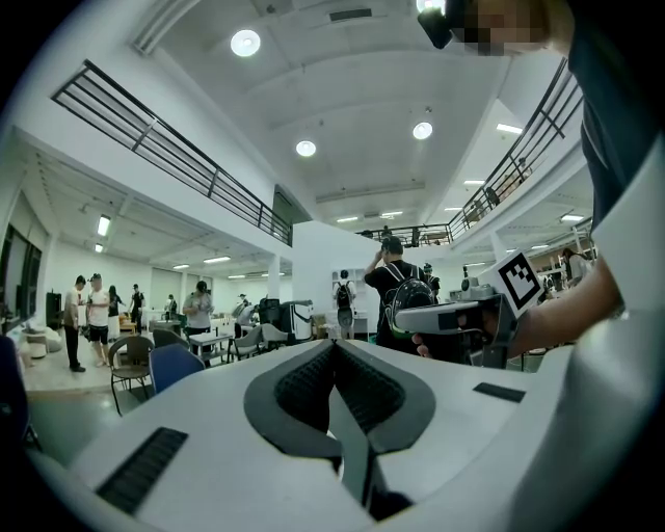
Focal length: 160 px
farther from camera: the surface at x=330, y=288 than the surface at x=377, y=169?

no

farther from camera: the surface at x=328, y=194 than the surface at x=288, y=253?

yes

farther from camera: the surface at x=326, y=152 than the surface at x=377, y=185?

no

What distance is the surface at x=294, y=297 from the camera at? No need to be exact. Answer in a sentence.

It's about 517 centimeters away.

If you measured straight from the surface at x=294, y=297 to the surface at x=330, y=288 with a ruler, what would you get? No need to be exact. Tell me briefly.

Somewhere around 132 centimeters.

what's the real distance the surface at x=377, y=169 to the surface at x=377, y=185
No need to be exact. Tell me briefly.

Looks like 110 centimeters.

